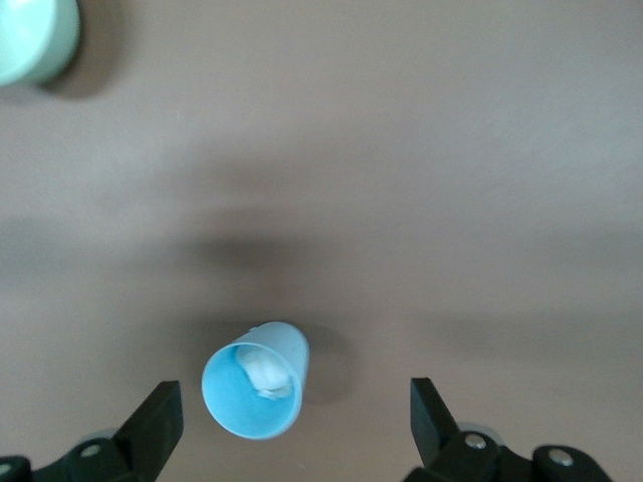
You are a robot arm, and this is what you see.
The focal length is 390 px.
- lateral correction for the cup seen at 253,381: Left
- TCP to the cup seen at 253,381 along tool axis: 0.141 metres
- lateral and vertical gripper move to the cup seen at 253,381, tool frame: Left 0.044 metres and down 0.068 metres
